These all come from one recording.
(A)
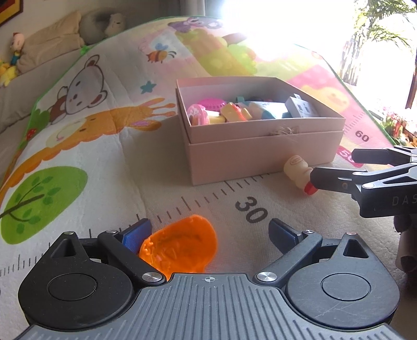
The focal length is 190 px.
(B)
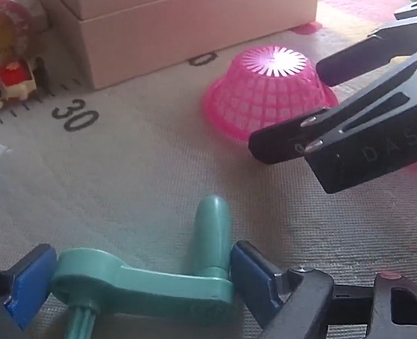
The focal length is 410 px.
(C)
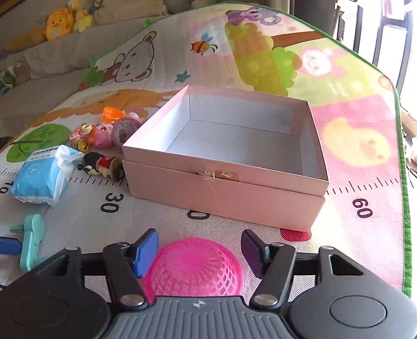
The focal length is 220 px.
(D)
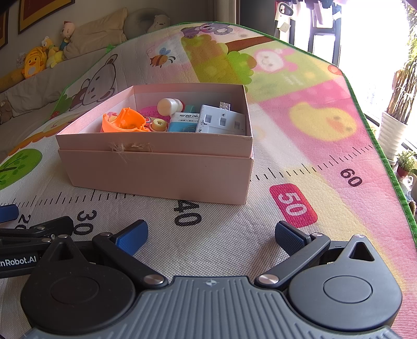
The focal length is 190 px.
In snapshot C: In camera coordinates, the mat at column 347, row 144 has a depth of 31.4cm.
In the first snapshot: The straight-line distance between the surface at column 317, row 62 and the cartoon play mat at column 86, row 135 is 61.6cm.
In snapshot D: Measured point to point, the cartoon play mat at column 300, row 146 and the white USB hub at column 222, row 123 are 14.0cm apart.
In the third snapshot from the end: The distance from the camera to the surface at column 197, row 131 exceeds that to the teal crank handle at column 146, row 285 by 10.3cm.
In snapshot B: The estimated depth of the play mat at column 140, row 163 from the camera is 21.3cm.
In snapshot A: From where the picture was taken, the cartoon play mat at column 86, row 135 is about 30.2cm away.
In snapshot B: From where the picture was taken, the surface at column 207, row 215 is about 16.5cm away.
